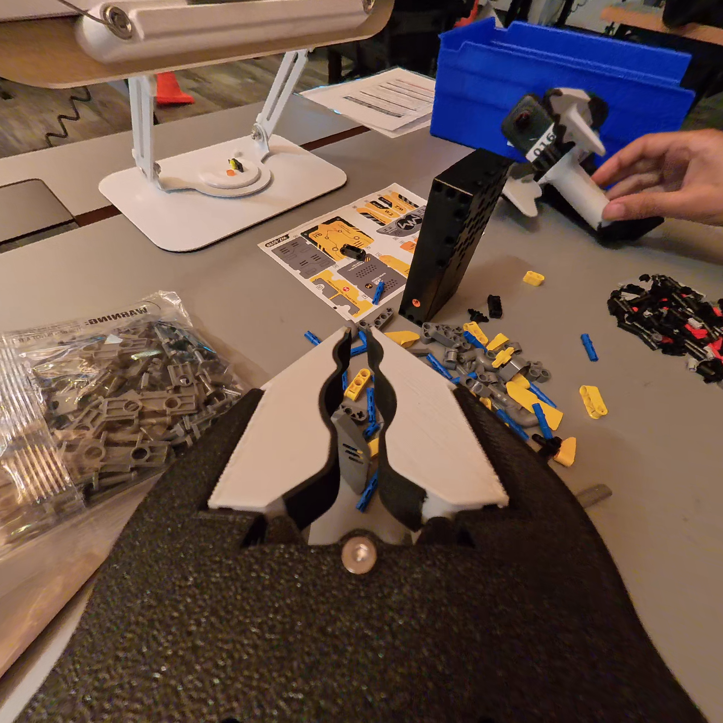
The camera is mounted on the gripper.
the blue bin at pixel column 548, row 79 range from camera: 0.332 meters
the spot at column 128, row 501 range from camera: 0.142 meters
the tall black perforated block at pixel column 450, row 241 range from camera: 0.182 meters
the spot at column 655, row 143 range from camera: 0.276 meters
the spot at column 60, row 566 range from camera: 0.129 meters
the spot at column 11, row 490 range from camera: 0.113 meters
